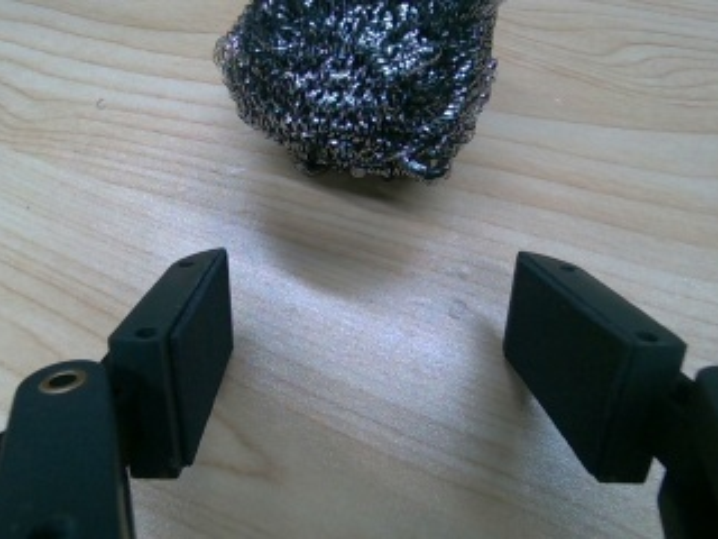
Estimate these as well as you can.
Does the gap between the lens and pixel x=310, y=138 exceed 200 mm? No
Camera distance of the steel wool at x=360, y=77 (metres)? 0.075
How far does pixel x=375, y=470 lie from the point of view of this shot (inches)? 3.8
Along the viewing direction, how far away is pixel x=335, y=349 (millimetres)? 107
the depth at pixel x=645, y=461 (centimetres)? 7.1
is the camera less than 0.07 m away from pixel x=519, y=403 No
